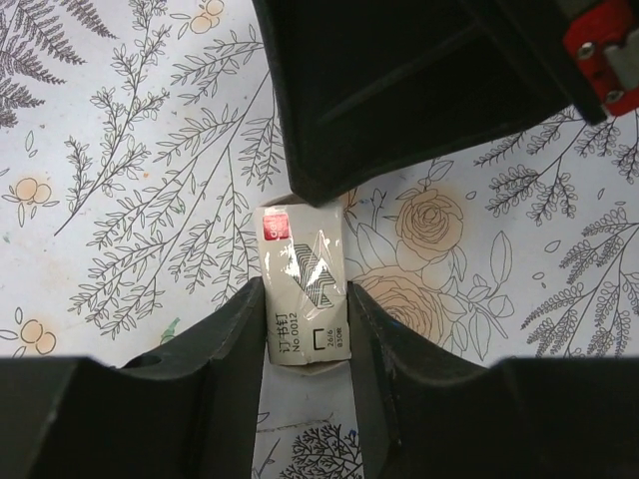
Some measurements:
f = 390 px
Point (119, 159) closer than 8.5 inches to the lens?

Yes.

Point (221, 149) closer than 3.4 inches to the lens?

No.

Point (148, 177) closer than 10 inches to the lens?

Yes.

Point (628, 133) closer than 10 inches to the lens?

Yes.

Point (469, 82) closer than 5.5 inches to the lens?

Yes.

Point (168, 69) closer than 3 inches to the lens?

No.

